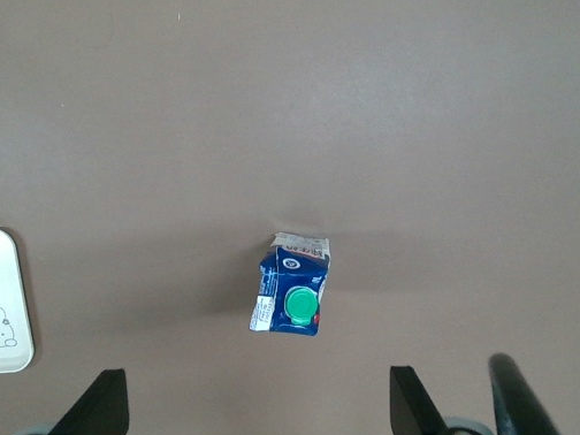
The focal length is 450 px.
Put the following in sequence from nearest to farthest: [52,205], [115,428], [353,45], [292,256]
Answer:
[115,428]
[292,256]
[353,45]
[52,205]

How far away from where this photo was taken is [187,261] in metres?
0.641

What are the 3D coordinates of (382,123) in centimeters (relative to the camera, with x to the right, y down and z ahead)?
(12.5, -12.7, 60.3)

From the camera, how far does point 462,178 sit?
60.9 centimetres

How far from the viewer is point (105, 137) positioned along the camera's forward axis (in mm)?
620

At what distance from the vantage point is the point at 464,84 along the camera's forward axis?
1.938 feet

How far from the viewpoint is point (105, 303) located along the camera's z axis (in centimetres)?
65.5

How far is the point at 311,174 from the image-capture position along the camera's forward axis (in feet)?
2.022

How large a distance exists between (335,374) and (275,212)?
256mm

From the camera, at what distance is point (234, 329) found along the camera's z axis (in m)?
0.653

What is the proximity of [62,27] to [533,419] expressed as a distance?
685mm

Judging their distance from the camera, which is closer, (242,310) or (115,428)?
(115,428)

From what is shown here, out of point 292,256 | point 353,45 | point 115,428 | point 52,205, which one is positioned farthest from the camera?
point 52,205

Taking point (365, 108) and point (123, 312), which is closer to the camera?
point (365, 108)

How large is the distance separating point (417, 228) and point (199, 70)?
0.369 metres

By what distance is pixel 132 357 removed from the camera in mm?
666

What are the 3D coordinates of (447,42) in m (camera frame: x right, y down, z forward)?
(0.208, -0.232, 0.584)

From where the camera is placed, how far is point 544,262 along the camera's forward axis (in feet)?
2.039

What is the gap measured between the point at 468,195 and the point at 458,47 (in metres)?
0.197

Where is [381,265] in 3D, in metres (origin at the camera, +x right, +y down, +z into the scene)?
(0.129, 0.067, 0.631)

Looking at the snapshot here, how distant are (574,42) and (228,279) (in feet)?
1.855

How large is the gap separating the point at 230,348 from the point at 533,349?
0.438 m

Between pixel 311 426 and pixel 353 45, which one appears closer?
pixel 353 45
